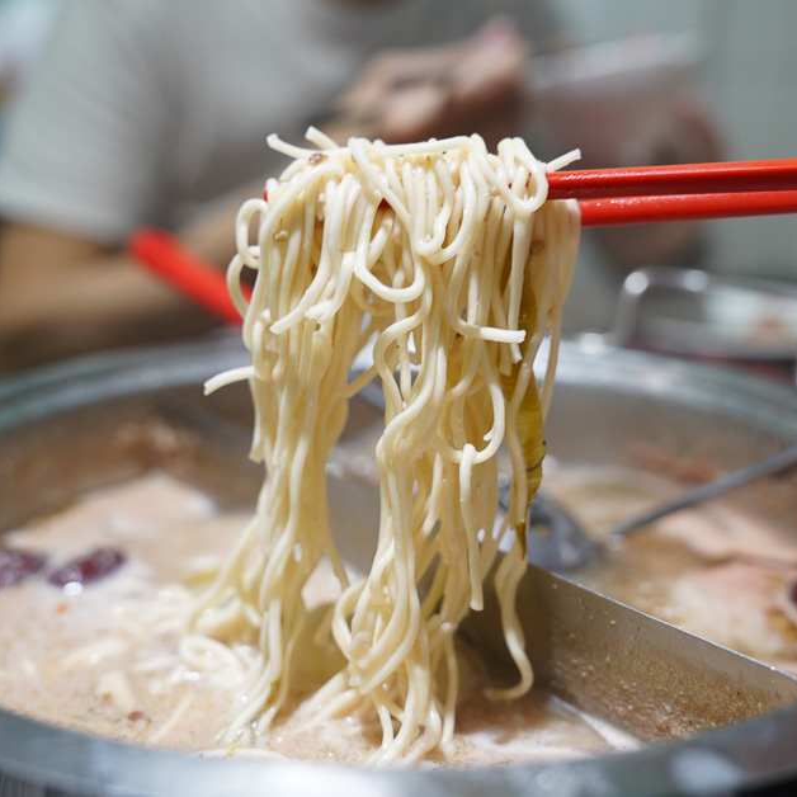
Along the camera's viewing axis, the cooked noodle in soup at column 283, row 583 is 30.8 cm out.
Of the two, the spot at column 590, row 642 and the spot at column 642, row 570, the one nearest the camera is the spot at column 590, row 642.
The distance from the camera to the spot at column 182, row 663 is 32.2 cm.
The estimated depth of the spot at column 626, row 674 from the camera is 30.0 cm.
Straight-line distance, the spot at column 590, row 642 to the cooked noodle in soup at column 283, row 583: 8.1 cm.
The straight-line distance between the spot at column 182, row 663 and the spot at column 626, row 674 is 11.8 cm.
